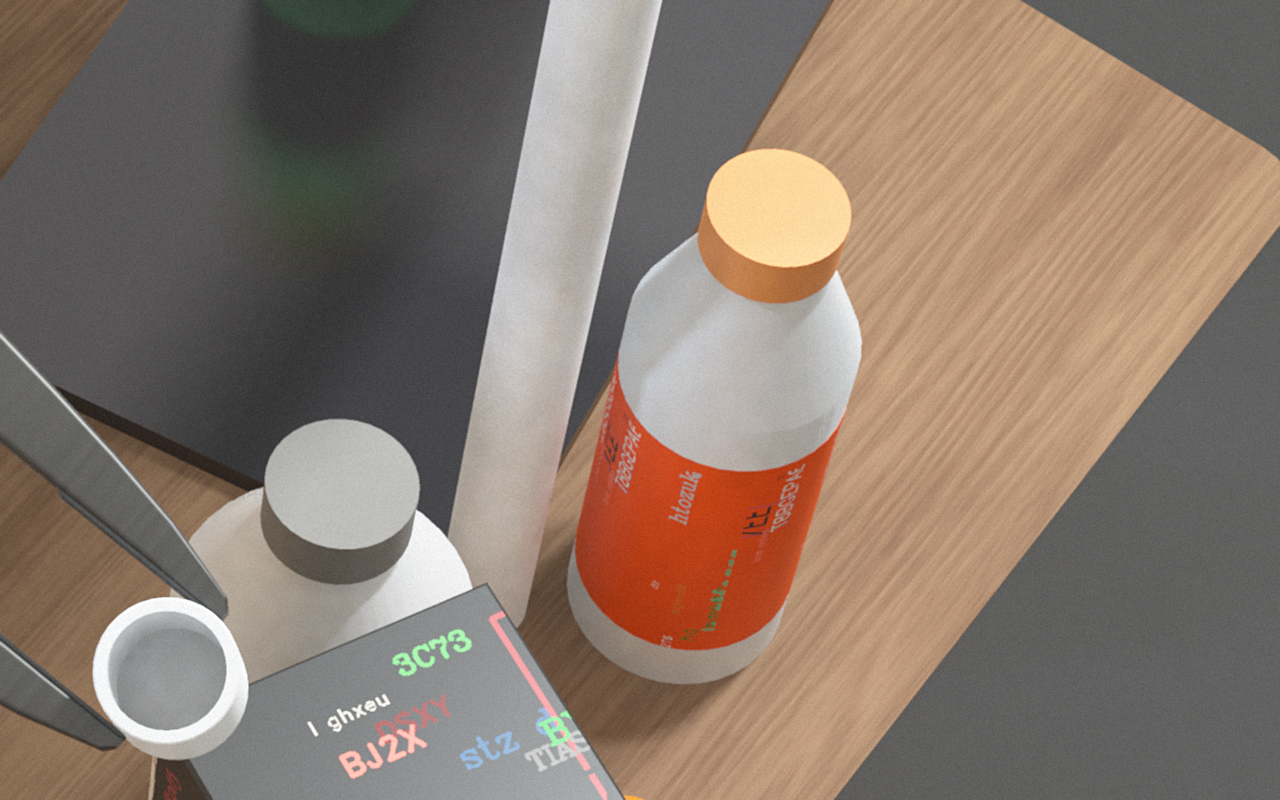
sensor-to-bottle near column 719, row 427 distance	0.975 metres
sensor-to-cap near column 170, row 678 distance	0.723 metres
sensor-to-point at column 209, row 307 distance	1.094 metres
sensor-to-point at column 188, row 63 distance	1.133 metres
sensor-to-point at column 349, row 508 distance	0.896 metres
